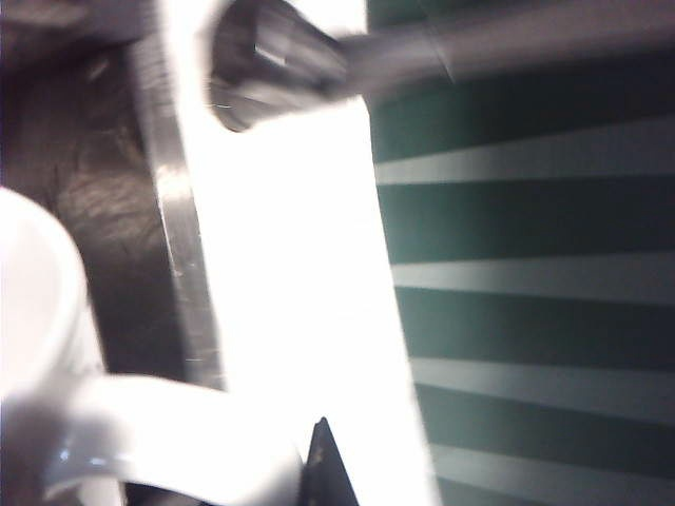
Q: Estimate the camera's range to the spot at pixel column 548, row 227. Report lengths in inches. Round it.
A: It's 11 inches away.
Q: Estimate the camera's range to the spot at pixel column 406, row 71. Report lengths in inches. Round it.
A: It's 10 inches away.
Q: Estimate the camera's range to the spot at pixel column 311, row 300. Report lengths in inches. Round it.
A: It's 14 inches away.
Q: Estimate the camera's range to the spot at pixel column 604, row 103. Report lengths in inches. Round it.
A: It's 11 inches away.
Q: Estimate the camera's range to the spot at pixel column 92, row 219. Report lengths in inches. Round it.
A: It's 10 inches away.
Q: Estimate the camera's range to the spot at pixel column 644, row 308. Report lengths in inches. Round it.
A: It's 11 inches away.
